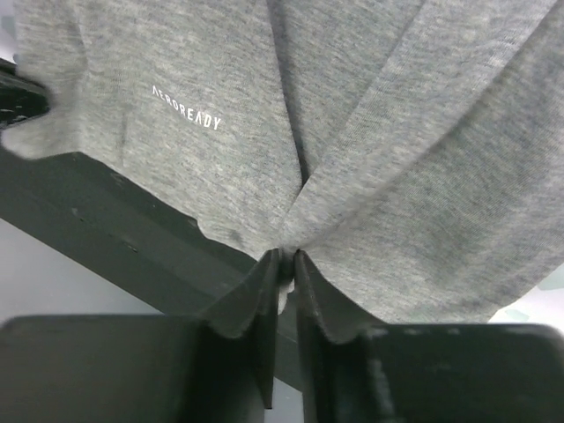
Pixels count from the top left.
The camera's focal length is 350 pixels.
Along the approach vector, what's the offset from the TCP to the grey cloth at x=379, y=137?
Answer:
27 millimetres
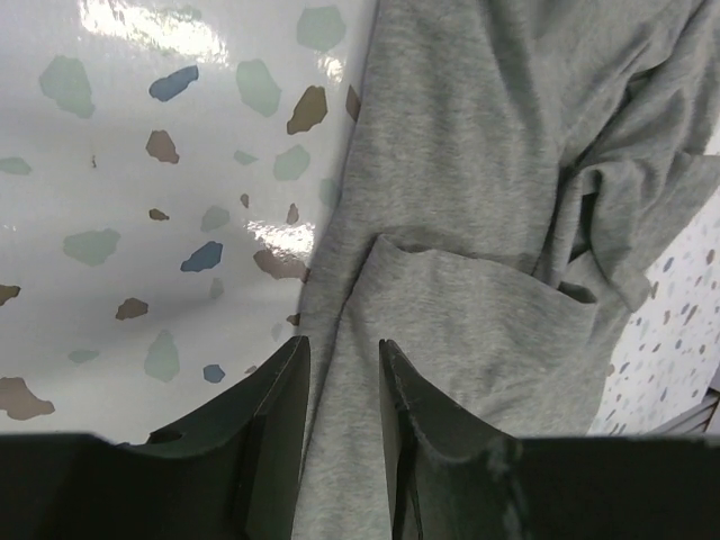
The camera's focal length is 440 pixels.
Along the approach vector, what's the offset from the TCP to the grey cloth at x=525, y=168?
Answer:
105 millimetres
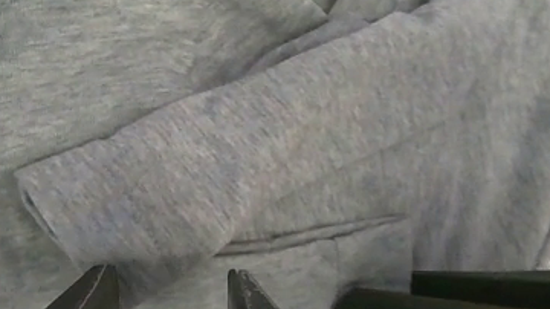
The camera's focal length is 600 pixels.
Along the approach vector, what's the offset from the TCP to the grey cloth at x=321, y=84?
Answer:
57 millimetres
